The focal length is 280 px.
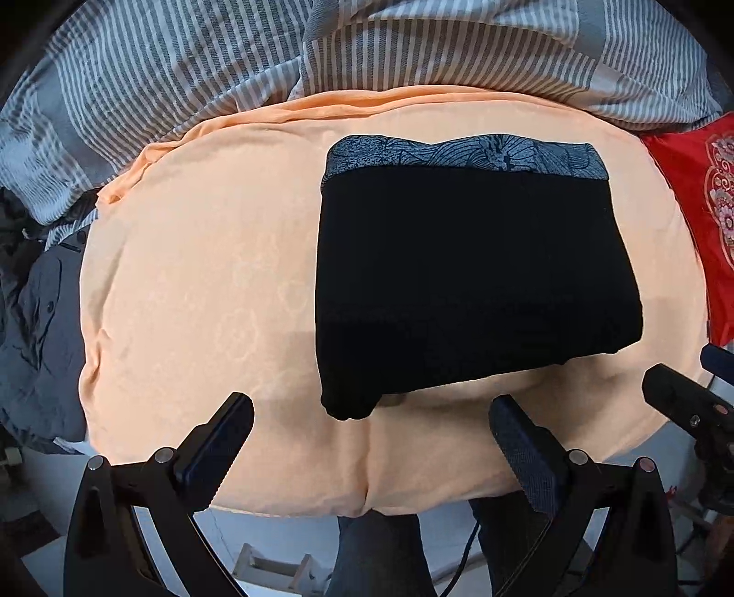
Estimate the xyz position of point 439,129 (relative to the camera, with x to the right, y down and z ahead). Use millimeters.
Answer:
(77, -199, 258)

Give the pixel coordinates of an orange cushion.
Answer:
(201, 285)

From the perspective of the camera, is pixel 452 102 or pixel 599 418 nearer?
pixel 599 418

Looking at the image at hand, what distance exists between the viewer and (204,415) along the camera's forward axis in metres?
0.230

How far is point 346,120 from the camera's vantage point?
28.0cm

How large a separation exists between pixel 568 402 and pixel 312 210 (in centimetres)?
29.4

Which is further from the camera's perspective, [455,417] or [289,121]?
[289,121]

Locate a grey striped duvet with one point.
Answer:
[320, 50]

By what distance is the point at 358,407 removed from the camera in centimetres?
19.0

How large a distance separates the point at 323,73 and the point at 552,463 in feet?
1.255

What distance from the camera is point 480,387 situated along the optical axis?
199mm

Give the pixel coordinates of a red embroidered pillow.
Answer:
(707, 206)

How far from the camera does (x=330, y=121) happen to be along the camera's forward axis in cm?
28.1

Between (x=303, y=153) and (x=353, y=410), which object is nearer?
(x=353, y=410)

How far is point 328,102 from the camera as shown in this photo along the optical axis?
0.272 m

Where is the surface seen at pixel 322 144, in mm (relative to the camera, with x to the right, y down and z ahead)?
(-53, -186, 274)

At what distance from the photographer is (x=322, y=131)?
279 millimetres

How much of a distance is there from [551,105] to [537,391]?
37.2 cm

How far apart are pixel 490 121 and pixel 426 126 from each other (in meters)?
0.080

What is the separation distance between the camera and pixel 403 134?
266 mm
